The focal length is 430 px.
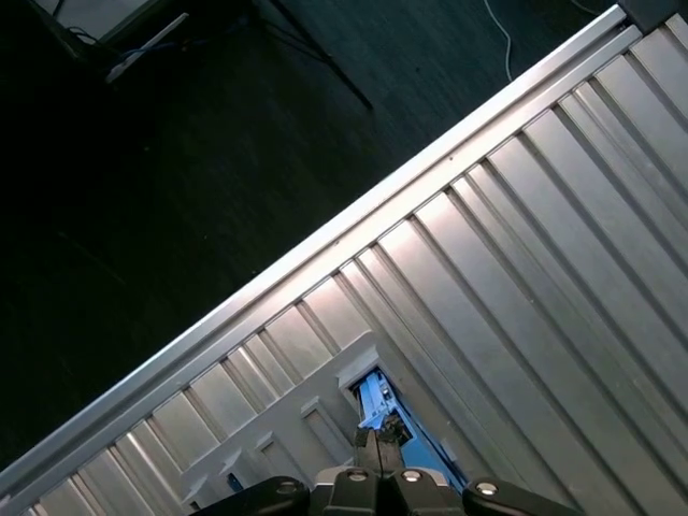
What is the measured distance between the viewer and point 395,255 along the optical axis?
1.168ft

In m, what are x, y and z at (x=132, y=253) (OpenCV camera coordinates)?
(-0.574, -0.025, 1.152)

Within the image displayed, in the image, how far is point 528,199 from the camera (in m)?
0.36

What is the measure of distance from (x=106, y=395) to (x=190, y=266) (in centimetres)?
82.9

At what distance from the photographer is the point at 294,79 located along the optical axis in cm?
116.4

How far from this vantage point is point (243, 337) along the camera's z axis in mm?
353

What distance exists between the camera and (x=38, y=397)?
1.14m

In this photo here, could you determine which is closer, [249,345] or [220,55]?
[249,345]

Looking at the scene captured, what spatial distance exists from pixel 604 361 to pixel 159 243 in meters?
1.08

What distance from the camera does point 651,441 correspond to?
1.139ft

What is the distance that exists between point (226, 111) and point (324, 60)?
0.30m

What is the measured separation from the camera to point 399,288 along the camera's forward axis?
1.164 ft

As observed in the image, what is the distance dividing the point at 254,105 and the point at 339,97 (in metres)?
0.23

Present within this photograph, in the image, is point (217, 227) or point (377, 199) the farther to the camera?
point (217, 227)

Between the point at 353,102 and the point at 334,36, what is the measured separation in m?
0.20

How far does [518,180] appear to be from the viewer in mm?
357

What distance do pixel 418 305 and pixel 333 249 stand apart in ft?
0.28

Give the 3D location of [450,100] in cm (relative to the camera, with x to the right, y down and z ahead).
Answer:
(28.8, -43.5, 113.9)

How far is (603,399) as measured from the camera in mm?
349

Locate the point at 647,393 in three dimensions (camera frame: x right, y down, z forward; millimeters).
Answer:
(252, 109, 349)

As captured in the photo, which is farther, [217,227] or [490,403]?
[217,227]
